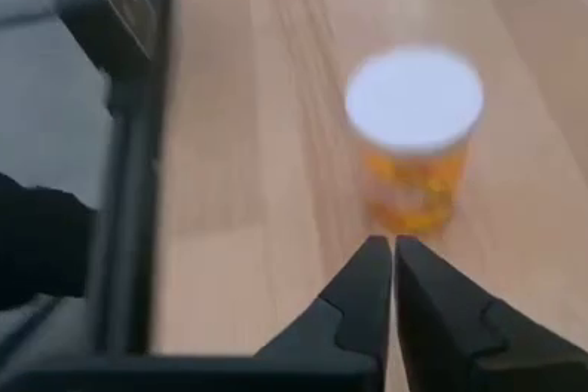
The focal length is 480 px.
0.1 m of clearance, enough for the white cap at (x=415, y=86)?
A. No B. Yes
B
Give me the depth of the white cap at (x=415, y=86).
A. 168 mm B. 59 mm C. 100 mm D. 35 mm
A
